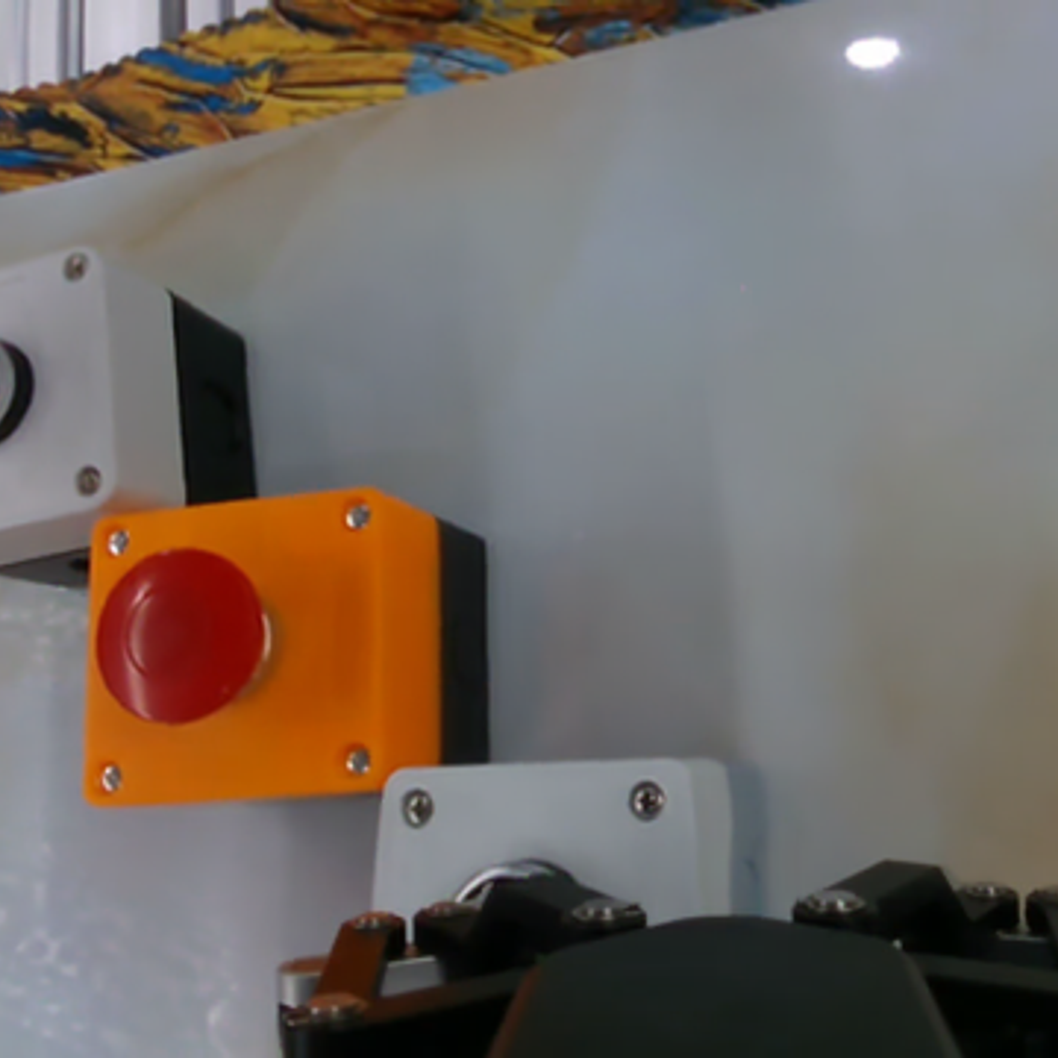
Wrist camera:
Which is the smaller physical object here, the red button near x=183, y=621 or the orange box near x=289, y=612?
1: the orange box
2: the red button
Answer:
2
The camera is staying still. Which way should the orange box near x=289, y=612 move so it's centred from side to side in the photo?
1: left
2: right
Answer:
2
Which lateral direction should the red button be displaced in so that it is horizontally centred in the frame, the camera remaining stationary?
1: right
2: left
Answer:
1
